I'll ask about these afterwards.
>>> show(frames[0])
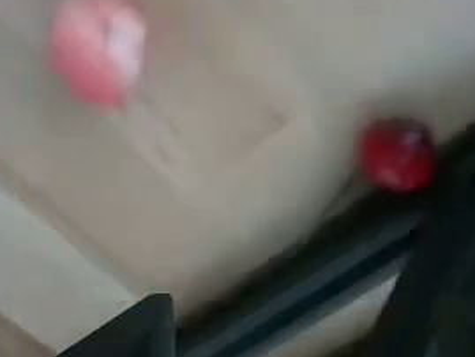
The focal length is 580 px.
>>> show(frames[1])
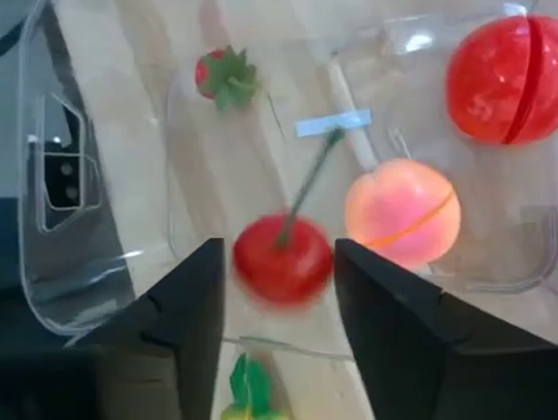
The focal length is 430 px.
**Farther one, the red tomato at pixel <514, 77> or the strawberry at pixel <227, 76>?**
strawberry

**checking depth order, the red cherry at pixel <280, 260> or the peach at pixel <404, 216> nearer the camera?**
red cherry

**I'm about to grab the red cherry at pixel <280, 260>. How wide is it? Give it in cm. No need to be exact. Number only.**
2

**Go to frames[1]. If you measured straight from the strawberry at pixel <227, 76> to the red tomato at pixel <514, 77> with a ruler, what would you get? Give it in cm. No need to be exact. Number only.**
15

